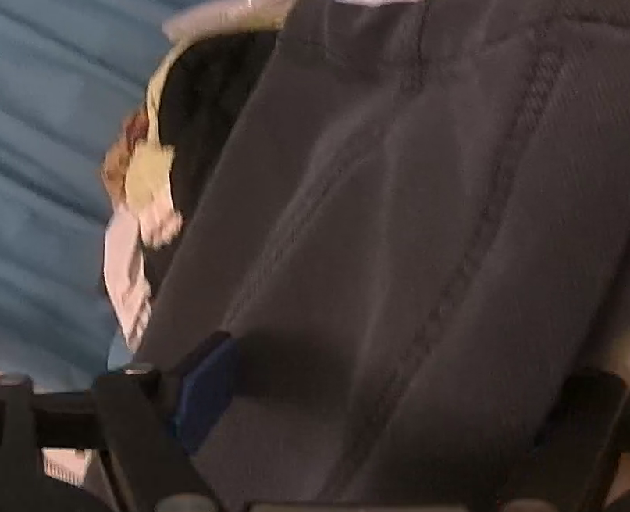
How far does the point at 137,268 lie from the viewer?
1.01 metres

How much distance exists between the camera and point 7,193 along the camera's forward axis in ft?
4.05

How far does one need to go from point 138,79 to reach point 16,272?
547 millimetres

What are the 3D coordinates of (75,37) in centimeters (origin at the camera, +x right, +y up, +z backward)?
(-56.1, 48.7, -119.7)

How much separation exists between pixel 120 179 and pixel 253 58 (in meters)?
0.43

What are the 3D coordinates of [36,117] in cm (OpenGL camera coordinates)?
(-65.1, 30.6, -121.7)

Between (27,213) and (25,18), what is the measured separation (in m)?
0.45

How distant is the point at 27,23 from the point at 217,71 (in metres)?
0.61

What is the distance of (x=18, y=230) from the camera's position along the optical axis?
126.8 cm

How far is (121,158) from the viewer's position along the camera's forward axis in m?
1.16

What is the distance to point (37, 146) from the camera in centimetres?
123.5

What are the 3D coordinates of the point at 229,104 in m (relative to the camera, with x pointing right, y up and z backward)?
(-0.135, 0.232, -0.876)

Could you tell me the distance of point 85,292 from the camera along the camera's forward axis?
135.6 cm

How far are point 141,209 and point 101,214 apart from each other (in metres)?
0.43

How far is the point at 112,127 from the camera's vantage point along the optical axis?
1283 mm

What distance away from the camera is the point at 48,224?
128.9cm

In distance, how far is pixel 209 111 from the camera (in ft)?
2.90
